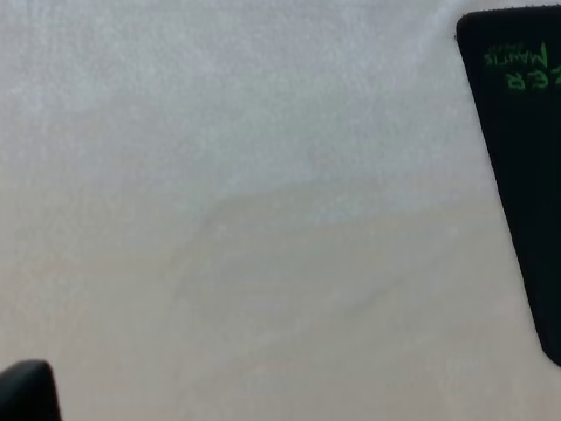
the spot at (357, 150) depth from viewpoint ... 43 cm
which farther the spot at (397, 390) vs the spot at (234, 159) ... The spot at (234, 159)
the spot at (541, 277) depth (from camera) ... 38 cm
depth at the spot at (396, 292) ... 38 cm
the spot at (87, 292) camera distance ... 38 cm
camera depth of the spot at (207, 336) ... 37 cm
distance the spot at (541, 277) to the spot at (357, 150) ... 13 cm
